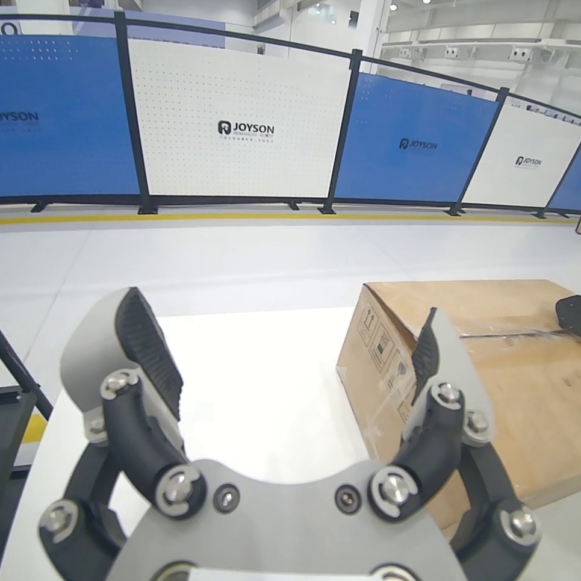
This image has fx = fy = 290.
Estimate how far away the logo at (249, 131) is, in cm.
211.3
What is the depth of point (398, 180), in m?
2.670
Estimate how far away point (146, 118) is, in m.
1.837
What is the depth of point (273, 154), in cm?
223.9
